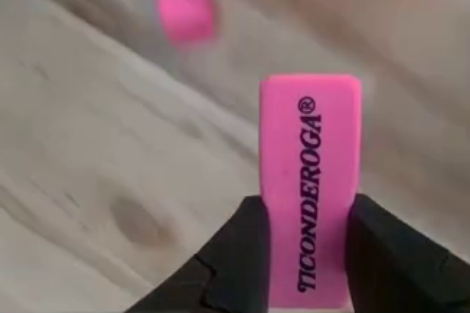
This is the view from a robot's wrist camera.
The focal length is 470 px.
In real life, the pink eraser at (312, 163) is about 5.0 centimeters long.
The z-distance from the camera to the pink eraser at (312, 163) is 9.5 centimeters.
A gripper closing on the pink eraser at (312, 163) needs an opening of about 1.9 centimeters.
